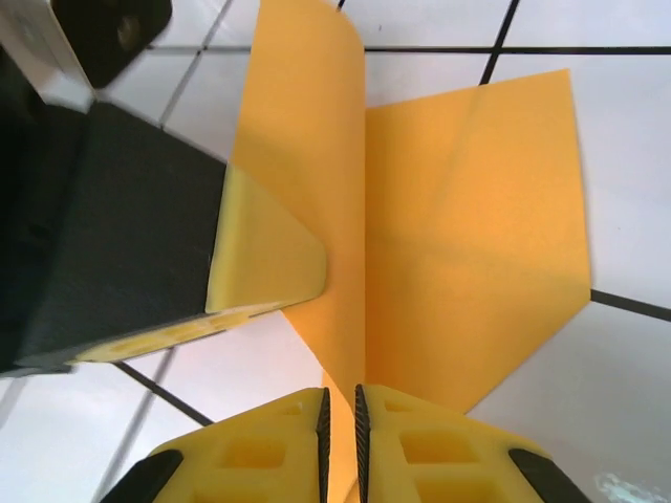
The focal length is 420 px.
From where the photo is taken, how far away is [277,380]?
6.78 inches

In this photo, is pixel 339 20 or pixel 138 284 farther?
pixel 339 20

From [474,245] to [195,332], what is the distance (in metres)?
0.106

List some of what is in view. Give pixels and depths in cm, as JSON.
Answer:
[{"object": "paper plane", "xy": [473, 231], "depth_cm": 16.1}]

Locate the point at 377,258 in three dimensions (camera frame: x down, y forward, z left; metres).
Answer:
(0.001, 0.173, -0.018)

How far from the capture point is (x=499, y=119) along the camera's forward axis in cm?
17.3

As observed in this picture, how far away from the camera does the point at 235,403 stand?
0.579 feet

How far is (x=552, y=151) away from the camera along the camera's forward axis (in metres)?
0.159

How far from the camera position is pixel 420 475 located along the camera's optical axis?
5.5cm

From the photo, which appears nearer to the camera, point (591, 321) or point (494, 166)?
point (591, 321)

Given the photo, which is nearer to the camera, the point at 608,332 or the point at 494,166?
the point at 608,332

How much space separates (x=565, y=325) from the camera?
0.137 metres

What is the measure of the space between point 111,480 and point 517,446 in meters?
0.197

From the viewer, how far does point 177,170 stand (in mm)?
93

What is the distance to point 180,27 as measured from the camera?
1.007 feet

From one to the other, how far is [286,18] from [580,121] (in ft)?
0.383

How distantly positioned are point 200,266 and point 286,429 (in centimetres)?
3.9

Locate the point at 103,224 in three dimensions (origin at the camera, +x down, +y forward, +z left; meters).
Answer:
(-0.007, 0.087, 0.049)
